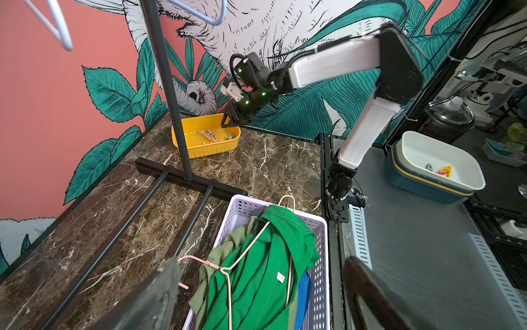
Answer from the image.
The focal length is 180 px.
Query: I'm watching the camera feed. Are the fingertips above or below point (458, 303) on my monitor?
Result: The fingertips appear above point (458, 303) in the picture.
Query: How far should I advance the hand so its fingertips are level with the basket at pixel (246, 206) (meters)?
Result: It's 0.342 m.
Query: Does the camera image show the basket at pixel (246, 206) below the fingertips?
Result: No.
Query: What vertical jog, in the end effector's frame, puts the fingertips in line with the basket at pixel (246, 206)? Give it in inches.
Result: The gripper should go 10.0 in down.
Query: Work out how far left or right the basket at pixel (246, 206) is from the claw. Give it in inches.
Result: Just about 1.4 in left.
